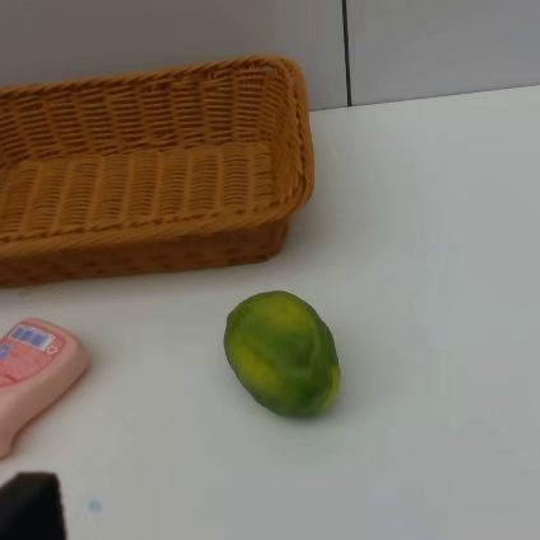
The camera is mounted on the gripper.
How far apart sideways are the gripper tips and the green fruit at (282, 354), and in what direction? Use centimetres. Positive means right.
-1.5
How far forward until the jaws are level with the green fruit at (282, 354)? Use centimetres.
28.3
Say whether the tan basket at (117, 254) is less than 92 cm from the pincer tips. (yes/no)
yes
